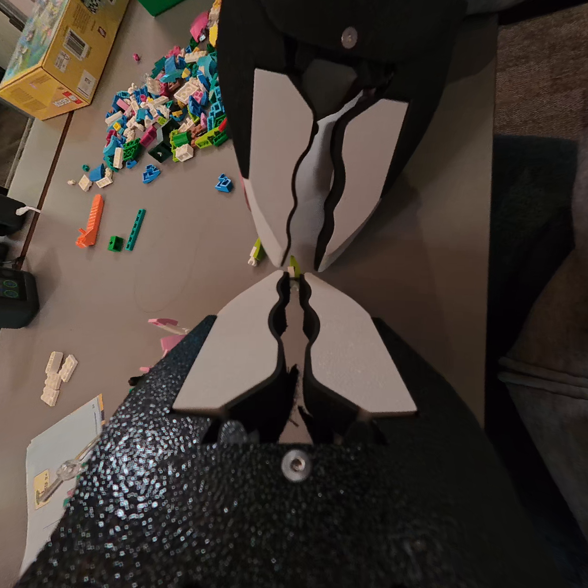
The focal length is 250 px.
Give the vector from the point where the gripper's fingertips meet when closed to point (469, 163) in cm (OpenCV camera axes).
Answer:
(10.2, -6.7, 0.1)

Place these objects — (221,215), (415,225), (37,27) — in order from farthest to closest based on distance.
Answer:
(37,27) → (221,215) → (415,225)

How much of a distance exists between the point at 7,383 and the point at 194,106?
41.6 centimetres

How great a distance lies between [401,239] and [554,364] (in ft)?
0.438

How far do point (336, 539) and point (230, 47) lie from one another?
145mm

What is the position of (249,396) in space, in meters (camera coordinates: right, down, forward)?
(-0.012, 0.027, 0.066)

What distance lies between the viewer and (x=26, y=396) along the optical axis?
0.295 m

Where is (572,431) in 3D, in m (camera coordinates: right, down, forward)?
(0.167, 0.083, 0.148)

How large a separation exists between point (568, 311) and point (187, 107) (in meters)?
0.388

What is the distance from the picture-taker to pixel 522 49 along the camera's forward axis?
0.810 meters

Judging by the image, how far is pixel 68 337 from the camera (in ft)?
0.934

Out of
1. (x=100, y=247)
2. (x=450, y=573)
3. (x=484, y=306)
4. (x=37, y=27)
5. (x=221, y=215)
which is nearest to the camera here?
(x=450, y=573)

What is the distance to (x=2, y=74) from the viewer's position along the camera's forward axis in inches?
130.32

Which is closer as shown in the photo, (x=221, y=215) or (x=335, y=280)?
(x=335, y=280)

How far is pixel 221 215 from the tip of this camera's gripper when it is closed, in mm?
119

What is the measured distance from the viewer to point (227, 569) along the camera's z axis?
38mm

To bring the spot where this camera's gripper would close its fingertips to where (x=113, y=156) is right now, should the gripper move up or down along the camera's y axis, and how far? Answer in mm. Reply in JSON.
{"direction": "up", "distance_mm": 171}

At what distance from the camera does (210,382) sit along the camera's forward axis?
70mm

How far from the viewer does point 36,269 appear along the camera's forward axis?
1.167ft

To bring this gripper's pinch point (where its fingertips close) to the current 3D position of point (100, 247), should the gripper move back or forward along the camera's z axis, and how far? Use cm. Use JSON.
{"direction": "forward", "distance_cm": 15.3}

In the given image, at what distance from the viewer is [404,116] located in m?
0.110

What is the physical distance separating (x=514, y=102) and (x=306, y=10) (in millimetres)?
1116

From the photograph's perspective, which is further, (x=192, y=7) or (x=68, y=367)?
(x=192, y=7)

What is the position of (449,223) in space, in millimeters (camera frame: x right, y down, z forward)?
(90, -41, 143)

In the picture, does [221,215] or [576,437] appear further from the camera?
[221,215]

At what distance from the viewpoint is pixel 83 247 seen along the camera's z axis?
0.989ft
